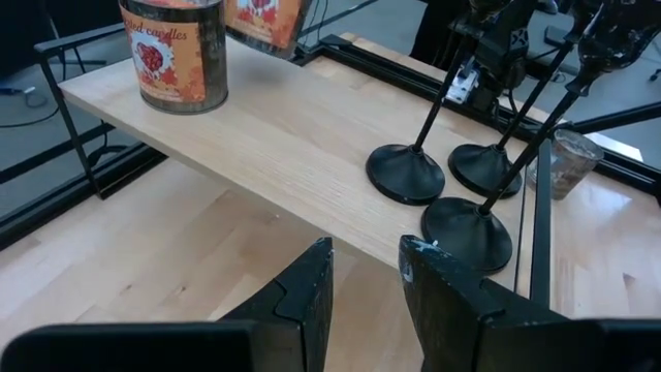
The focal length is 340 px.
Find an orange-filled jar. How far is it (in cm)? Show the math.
Pixel: (176, 27)
Edges: (133, 58), (225, 53)
Apparent span = sqrt((225 - 133)^2 + (58 - 53)^2) = 92 px
Real span: about 6.9 cm
Distance from the camera = focal length * real span / apparent span = 340 * 6.9 / 92 = 25.5 cm
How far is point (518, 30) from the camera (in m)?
0.580
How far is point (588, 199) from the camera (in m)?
0.570
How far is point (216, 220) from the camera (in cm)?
39.5
